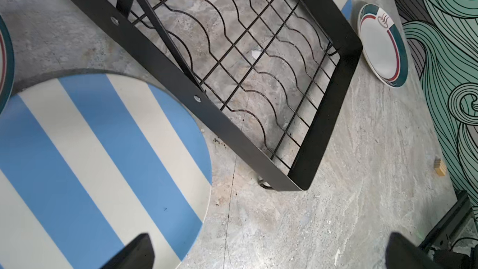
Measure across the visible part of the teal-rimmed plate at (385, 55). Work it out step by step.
Physical size ~ 19.8 cm
Edge pixels: (372, 4), (393, 87)
Size in pixels = sqrt((393 - 372)**2 + (87 - 4)**2) = 86 px
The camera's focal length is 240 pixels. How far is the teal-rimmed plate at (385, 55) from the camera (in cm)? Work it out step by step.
Depth = focal length * physical size / size in pixels = 240 * 19.8 / 86 = 55.3 cm
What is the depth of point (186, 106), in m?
0.265
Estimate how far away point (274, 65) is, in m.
0.379
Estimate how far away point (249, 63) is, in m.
0.335
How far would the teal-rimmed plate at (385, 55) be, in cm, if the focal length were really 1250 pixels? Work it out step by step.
Depth = focal length * physical size / size in pixels = 1250 * 19.8 / 86 = 287.8 cm
